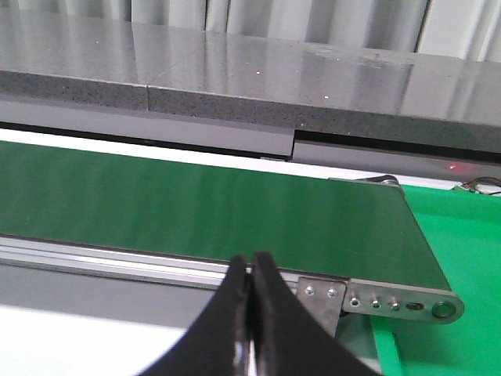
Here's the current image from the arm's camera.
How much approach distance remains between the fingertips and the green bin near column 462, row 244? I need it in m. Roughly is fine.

0.29 m along the approach axis.

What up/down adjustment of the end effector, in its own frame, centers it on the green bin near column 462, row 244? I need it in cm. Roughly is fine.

Go 15 cm down.

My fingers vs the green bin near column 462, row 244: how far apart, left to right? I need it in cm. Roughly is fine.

Roughly 24 cm right.

